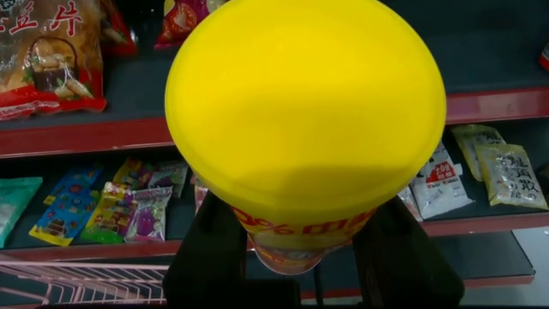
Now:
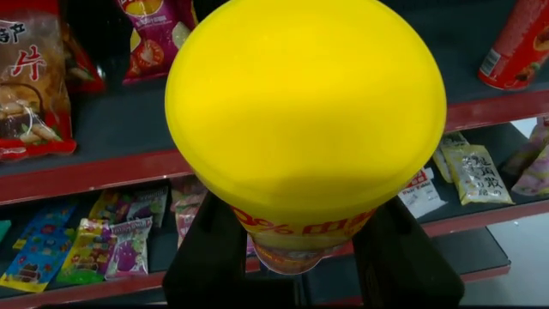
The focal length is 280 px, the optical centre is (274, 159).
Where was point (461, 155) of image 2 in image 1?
[495, 154]
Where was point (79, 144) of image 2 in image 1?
[109, 103]
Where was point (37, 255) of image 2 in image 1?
[64, 212]
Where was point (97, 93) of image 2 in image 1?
[129, 55]
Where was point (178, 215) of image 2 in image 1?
[197, 188]
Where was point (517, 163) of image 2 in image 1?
out of view
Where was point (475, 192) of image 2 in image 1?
[507, 194]
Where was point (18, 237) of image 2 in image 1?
[48, 193]
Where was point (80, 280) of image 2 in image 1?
[101, 239]
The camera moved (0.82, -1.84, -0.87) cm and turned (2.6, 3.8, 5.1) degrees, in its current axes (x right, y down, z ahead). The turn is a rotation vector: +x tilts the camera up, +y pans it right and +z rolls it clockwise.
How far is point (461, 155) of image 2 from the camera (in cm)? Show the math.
Same point in image 1: (495, 154)
Lens distortion: small
With the camera's turn undone = (495, 154) rotated by (-2.6, -3.8, -5.1) degrees = (465, 149)
Disparity in y = 149 - 155 = -6 px, too small to triangulate
Estimated depth ≈ 80.8 cm
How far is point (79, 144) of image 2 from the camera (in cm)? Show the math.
Same point in image 1: (109, 103)
Lens distortion: small
With the camera's turn undone = (109, 103) rotated by (-2.6, -3.8, -5.1) degrees = (80, 130)
Disparity in y = 130 - 144 = -14 px
Pixels from centre = 130 - 159 = -29 px
Depth = (focal length * move down - pixels from centre * move ahead) / disparity = (280 * (-1.84) - (-29) * (-0.87)) / (-14) = (-515.2 - 25.23) / (-14) = -540.43 / (-14) = 38.6 cm
